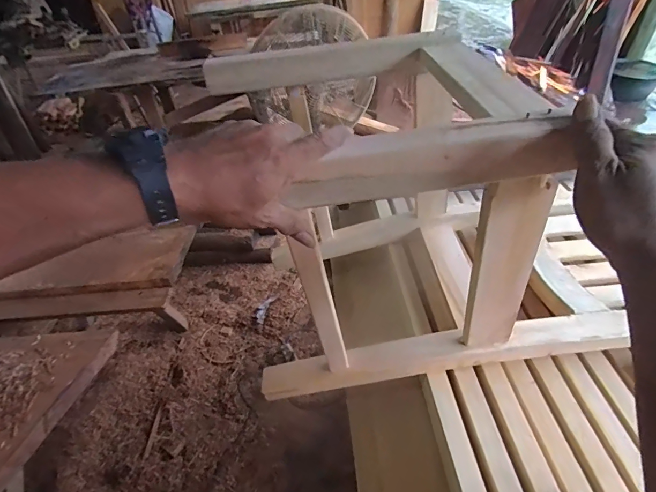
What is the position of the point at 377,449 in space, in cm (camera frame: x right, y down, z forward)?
(8.9, 36.5, 66.1)

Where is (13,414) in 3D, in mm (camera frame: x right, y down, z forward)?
(-601, 322, 705)

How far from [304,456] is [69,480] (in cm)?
82.4

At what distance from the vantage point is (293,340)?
5.802 ft

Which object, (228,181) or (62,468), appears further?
(62,468)

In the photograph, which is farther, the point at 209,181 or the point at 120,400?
the point at 120,400

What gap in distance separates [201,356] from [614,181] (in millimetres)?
1748

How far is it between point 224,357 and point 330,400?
1.839ft

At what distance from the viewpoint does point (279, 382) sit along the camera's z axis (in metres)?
0.66

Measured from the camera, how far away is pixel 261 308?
1880mm

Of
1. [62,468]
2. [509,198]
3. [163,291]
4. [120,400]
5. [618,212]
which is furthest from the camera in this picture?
[120,400]

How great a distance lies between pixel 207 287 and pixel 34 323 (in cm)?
109.5

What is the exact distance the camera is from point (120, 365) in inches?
63.42

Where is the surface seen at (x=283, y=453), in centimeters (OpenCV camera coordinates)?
(-17.1, 79.1, 140.9)

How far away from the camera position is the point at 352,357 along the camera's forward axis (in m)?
0.66

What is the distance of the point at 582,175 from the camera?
0.27 meters

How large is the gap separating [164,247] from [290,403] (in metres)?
0.88

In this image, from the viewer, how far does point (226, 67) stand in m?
0.60

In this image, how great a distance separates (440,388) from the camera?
62.1cm

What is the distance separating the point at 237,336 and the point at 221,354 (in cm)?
11.6

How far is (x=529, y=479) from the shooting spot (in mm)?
512

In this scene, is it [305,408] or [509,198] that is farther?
[305,408]

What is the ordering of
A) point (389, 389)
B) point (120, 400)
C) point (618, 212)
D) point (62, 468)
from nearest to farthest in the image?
point (618, 212)
point (389, 389)
point (62, 468)
point (120, 400)
